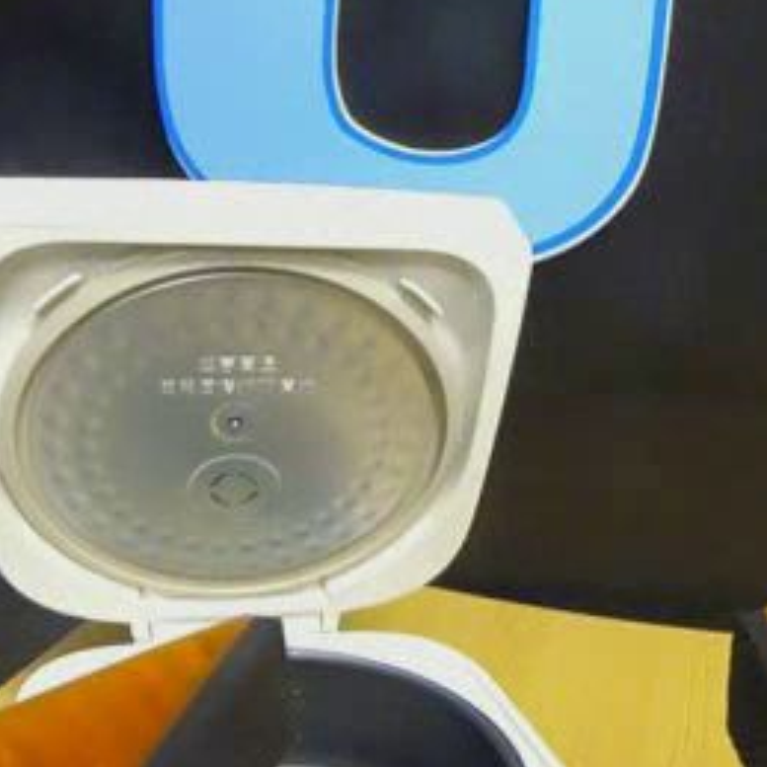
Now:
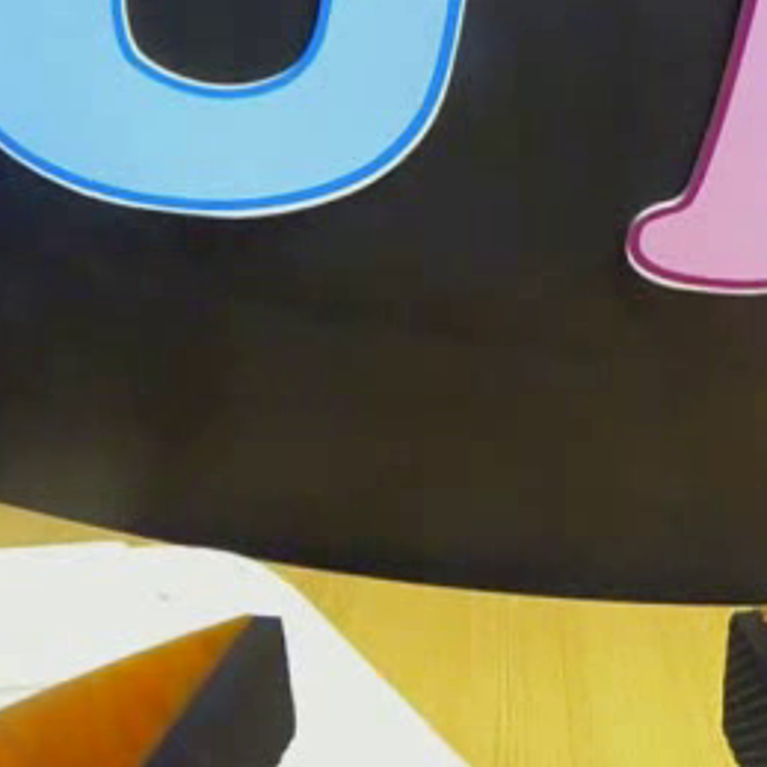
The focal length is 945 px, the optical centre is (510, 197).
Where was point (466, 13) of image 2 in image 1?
[666, 77]
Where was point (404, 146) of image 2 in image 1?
[610, 208]
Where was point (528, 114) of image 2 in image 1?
[731, 174]
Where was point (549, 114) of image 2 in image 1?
[752, 174]
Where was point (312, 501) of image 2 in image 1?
[515, 542]
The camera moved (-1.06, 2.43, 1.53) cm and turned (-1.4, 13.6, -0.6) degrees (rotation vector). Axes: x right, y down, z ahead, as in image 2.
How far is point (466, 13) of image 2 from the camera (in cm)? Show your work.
Match in image 1: (666, 77)
Lens distortion: too large to triangulate
Depth by eye ≈ 47.7 cm
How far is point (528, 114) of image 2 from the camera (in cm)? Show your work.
Match in image 1: (731, 174)
Lens distortion: too large to triangulate
Depth by eye ≈ 50.0 cm
